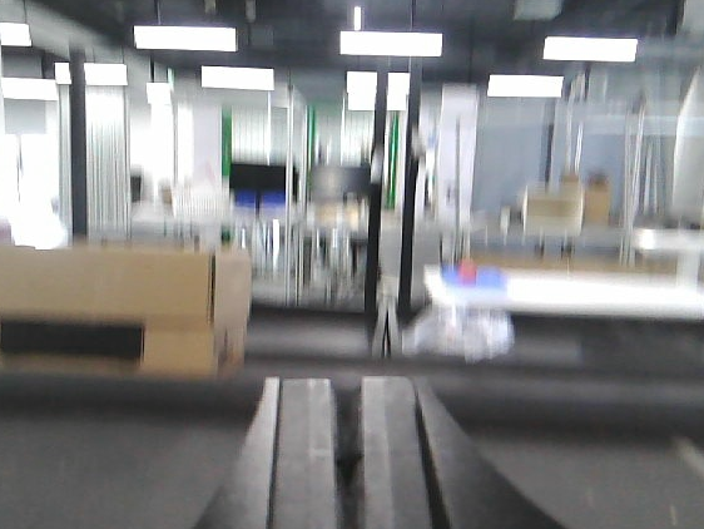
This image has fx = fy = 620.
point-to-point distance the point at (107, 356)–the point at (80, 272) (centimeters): 14.9
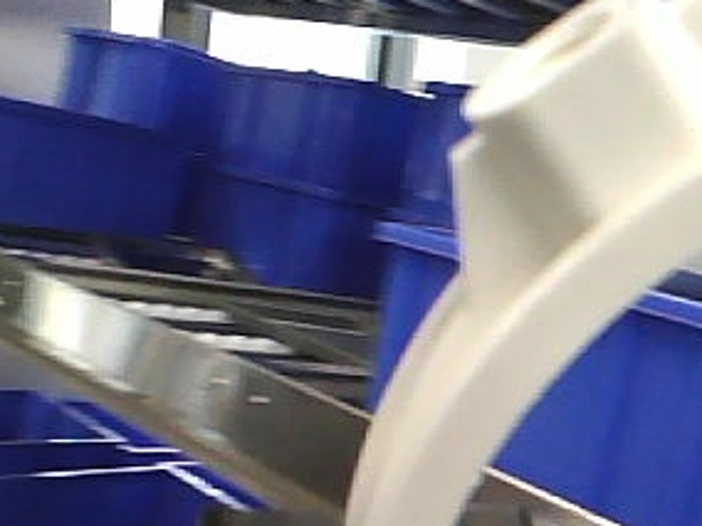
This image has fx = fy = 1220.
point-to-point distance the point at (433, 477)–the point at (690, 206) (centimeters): 2.8
